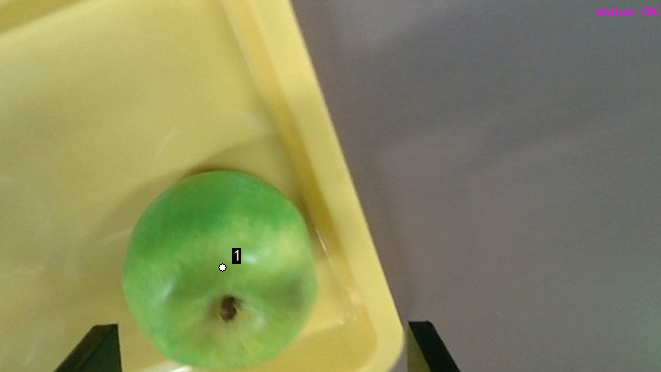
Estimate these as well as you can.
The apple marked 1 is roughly 77 mm across.
